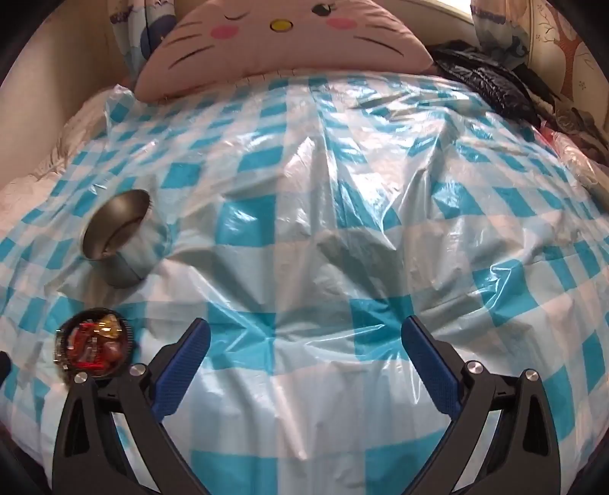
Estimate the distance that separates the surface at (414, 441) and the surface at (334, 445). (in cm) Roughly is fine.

Approx. 5 centimetres.

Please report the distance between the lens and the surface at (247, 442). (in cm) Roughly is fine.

Approx. 9 centimetres.

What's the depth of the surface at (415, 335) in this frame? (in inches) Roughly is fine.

Approx. 4 inches.

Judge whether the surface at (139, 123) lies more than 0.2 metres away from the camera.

Yes.

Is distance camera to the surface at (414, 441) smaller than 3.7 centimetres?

No.

